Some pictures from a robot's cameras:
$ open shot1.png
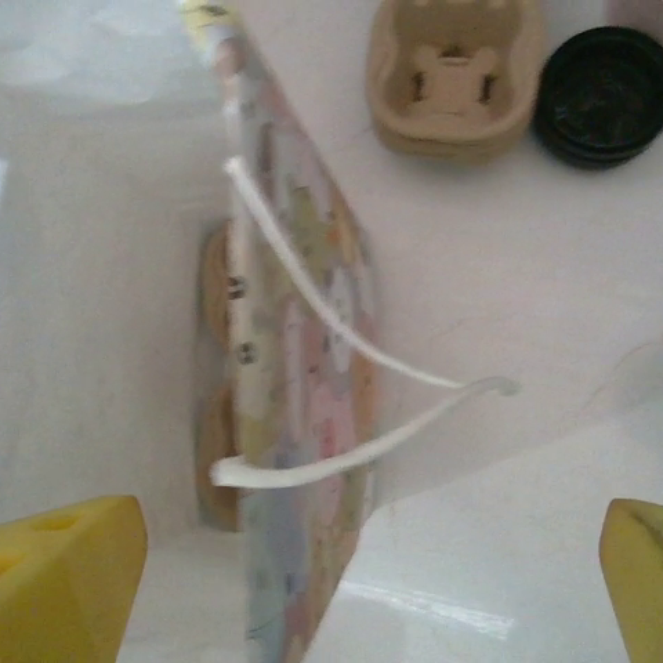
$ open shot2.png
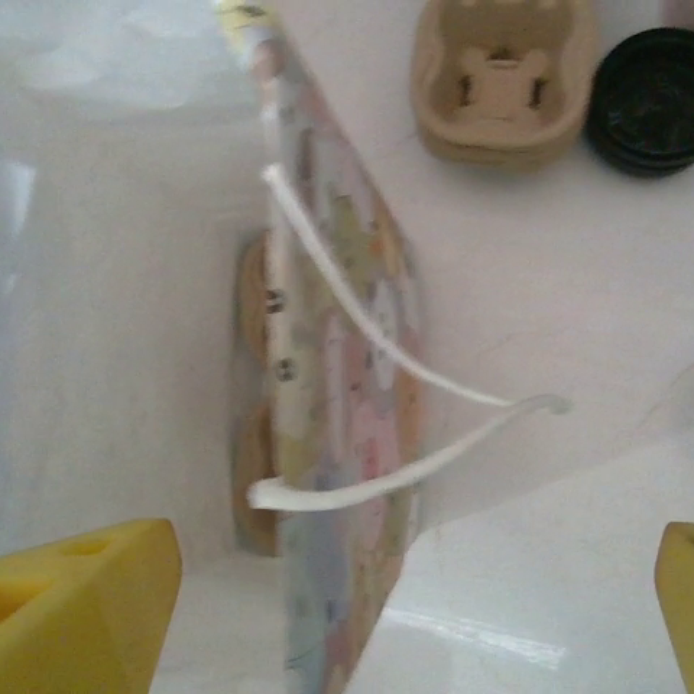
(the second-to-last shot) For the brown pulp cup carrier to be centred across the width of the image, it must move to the left.
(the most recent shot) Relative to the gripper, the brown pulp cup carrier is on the right.
